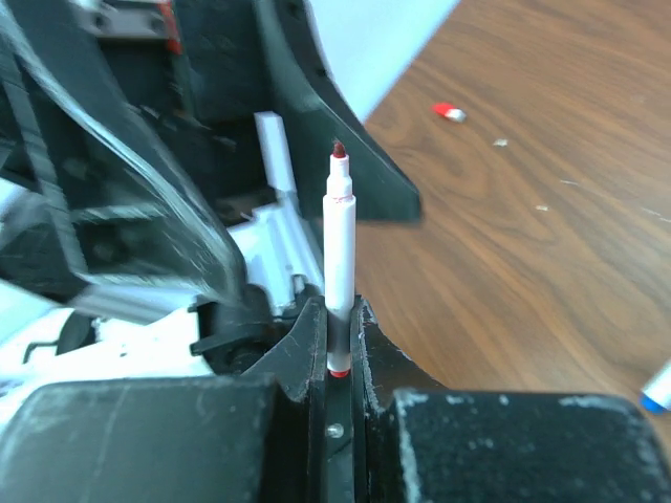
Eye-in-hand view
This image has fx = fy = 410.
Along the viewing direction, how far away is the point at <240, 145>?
18.7 centimetres
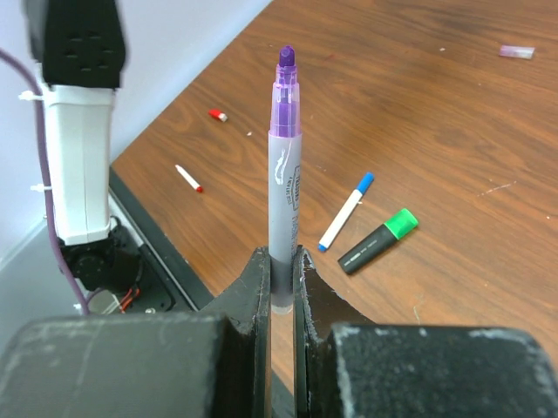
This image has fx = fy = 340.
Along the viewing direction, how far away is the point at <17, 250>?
67.1 centimetres
